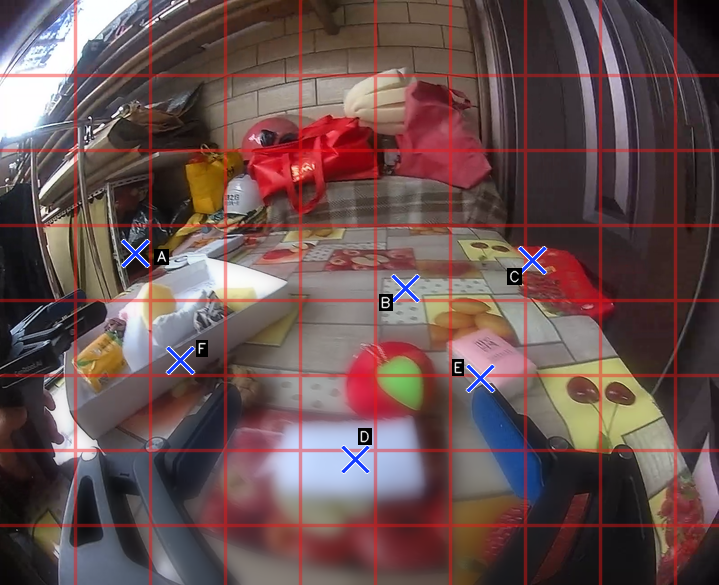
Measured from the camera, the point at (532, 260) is 0.656 metres away.
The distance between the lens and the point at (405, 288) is 0.394 metres.
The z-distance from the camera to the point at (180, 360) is 0.226 metres.
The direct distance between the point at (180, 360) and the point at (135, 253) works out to 1.166 metres.
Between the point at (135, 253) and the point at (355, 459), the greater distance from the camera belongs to the point at (135, 253).
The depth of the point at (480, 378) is 0.204 metres.
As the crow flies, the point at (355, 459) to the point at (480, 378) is 0.121 metres.
